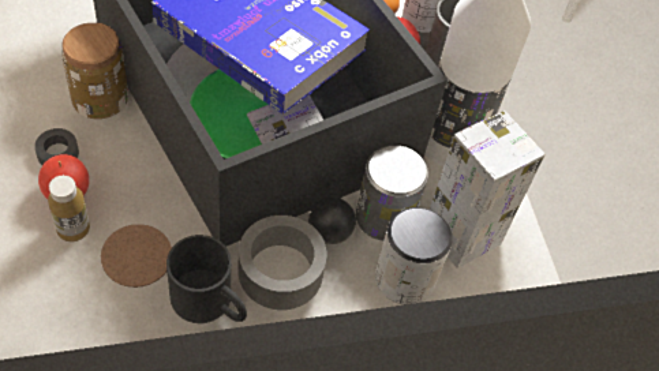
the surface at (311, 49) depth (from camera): 46.0 inches
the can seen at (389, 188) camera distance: 43.4 inches
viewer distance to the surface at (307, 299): 44.2 inches
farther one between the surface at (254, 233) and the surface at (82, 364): the surface at (254, 233)
